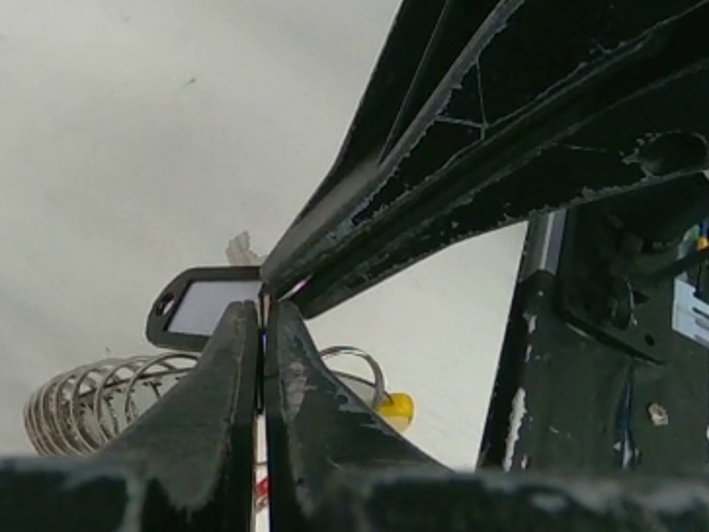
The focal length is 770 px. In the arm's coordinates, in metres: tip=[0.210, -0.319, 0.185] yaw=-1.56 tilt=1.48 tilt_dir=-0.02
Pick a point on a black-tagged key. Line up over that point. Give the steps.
Black-tagged key: pixel (204, 306)
Going straight down, the gripper lands at: (128, 516)
Offset right in the image ≈ -0.005 m, ignoring height (the point only appears right of the landing spot because of the viewpoint)
Offset up in the image ≈ 0.018 m
Image right, in the arm's axes = (cos(yaw), sin(yaw)) = (cos(-1.56), sin(-1.56)) = (0.011, -1.000)
Image up, in the arm's axes = (-sin(yaw), cos(yaw)) = (1.000, 0.011)
Move = offset right × image right + offset up × image up = -0.005 × (0.011, -1.000) + 0.018 × (1.000, 0.011) = (0.018, 0.005) m
Goal = tip + move = (0.210, -0.319) + (0.018, 0.005) = (0.228, -0.314) m
Distance to move = √(0.018² + 0.005²) = 0.019 m
Lined up to begin with (within 0.02 m)? 0.019 < 0.02, so yes
